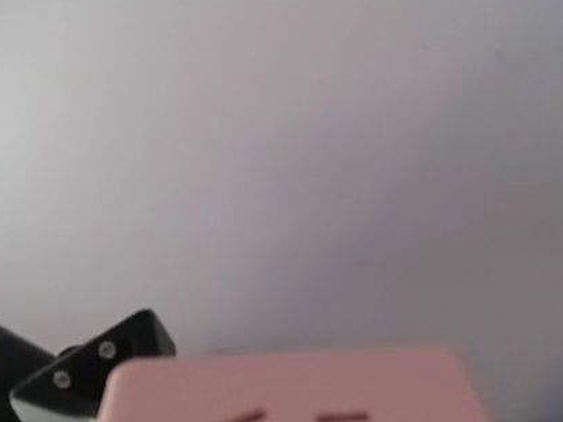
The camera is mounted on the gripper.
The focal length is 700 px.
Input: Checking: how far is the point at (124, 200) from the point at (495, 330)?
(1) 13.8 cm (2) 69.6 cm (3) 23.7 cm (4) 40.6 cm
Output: (4) 40.6 cm
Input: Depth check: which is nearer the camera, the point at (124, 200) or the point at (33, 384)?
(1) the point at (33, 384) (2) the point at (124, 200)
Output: (1) the point at (33, 384)
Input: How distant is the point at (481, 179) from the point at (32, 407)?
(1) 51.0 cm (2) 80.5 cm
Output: (1) 51.0 cm
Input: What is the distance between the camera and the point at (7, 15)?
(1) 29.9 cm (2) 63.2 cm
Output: (2) 63.2 cm
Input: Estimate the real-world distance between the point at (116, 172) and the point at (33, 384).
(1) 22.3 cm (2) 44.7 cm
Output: (2) 44.7 cm
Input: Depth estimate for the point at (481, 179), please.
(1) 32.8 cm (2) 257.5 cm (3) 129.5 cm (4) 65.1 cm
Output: (4) 65.1 cm
